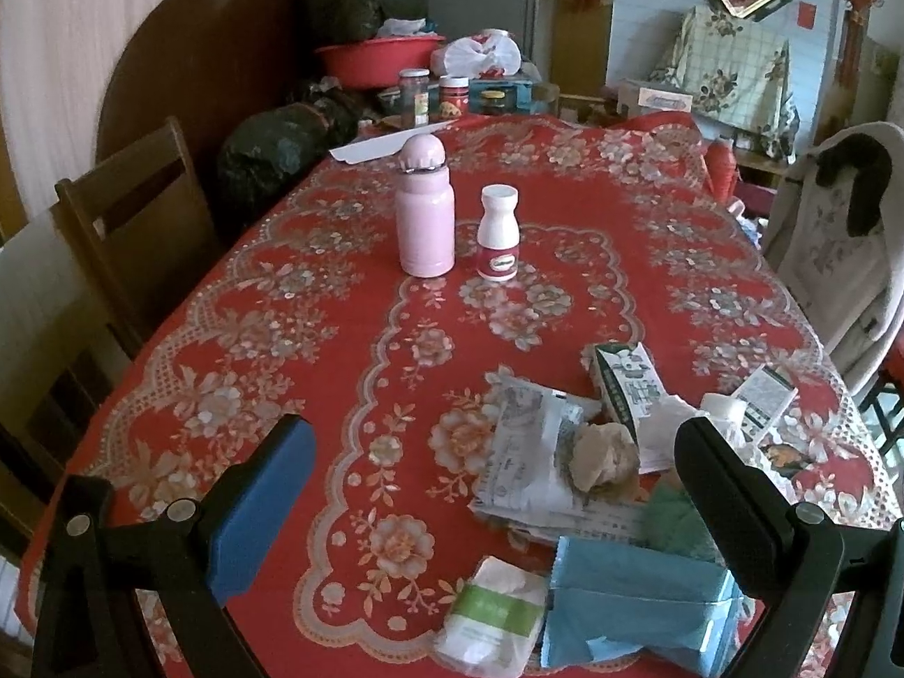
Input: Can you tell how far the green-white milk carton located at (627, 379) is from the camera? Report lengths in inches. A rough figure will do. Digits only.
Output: 13
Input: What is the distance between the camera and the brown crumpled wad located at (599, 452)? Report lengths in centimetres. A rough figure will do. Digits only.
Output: 27
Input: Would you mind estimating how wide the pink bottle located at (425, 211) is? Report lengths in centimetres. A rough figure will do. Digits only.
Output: 7
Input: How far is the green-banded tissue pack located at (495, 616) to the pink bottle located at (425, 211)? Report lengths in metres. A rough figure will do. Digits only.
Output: 0.39
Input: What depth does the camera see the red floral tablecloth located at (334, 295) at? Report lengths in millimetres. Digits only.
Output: 481
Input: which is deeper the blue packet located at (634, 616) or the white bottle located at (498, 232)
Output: white bottle
